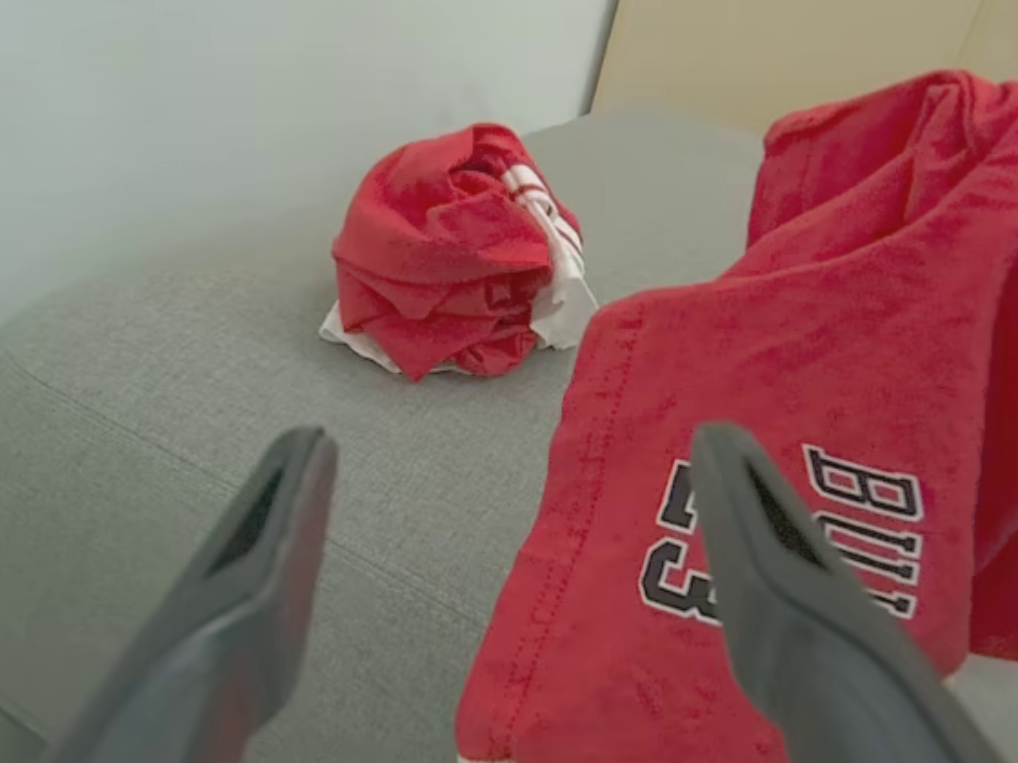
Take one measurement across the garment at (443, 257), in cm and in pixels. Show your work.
Actual span ≈ 12.0 cm
Endpoints: (412, 145), (476, 372)
Apparent span = √((476 − 412)² + (372 − 145)²) = 236 px
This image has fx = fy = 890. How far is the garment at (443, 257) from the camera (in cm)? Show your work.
Depth = focal length × actual span / apparent span = 890 × 12.0 / 236 = 45.3 cm
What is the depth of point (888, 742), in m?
0.066
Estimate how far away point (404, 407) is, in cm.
45.9
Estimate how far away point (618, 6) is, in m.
1.641
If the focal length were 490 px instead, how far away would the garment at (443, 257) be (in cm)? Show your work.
Depth = focal length × actual span / apparent span = 490 × 12.0 / 236 = 24.9 cm
